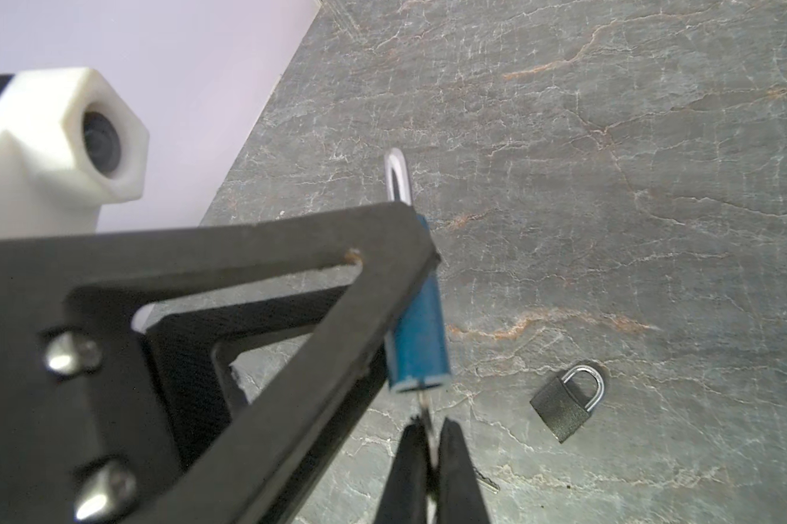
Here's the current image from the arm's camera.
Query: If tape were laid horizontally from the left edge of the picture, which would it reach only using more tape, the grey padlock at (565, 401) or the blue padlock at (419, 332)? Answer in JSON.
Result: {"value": "the grey padlock"}
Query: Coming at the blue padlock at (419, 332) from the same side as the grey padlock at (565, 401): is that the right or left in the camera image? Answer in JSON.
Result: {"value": "right"}
